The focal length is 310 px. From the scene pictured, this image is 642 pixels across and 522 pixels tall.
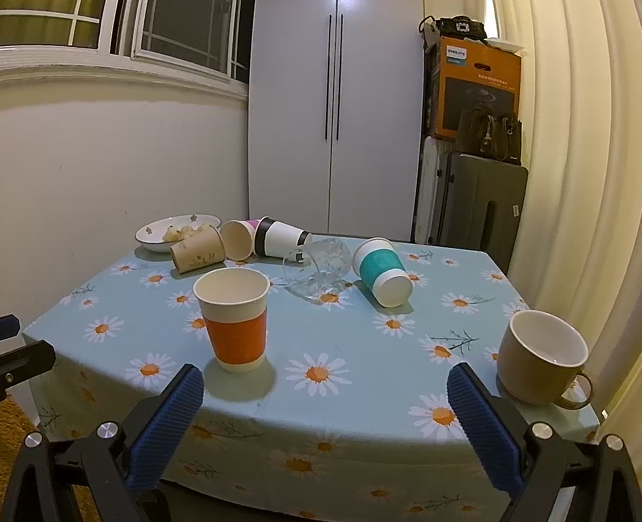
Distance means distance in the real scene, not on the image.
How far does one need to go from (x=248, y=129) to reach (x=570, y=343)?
190.7cm

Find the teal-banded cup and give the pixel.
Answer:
[383,272]

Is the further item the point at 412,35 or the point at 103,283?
the point at 412,35

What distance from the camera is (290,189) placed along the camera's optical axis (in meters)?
1.795

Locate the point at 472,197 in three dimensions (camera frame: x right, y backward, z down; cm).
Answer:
(63.4, -114.8, -27.8)

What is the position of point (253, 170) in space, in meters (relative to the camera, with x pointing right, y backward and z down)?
(-0.411, -1.775, -0.558)

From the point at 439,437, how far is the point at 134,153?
3.616 ft

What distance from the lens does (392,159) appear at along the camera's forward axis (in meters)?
1.631

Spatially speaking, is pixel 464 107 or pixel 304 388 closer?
pixel 304 388

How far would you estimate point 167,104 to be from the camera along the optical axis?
96.1cm

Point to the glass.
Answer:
(315,270)

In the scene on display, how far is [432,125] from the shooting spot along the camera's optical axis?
138.3cm

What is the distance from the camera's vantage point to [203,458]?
285 mm

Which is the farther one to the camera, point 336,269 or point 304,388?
point 336,269

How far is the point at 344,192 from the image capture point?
1.749 metres

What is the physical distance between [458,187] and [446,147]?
0.280 metres

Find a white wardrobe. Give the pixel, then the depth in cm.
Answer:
(337, 94), 153.4 cm

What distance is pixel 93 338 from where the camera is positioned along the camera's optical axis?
0.315 meters

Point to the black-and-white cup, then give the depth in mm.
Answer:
(280, 244), 534 mm

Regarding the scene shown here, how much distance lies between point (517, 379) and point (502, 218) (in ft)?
3.737

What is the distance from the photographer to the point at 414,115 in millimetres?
1511
